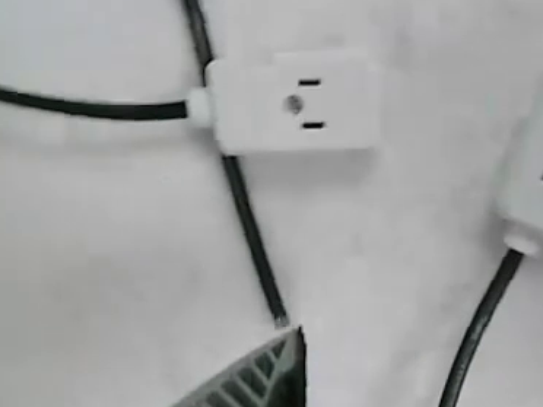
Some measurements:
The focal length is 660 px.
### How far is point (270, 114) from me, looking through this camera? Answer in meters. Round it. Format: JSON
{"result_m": 0.18}

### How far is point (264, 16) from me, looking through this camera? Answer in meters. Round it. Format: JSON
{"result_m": 0.19}

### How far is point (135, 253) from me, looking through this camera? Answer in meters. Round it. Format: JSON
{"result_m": 0.21}

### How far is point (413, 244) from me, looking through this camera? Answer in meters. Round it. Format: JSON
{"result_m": 0.20}

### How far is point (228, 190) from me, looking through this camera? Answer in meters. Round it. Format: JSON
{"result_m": 0.20}

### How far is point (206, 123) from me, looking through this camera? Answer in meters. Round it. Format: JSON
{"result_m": 0.19}

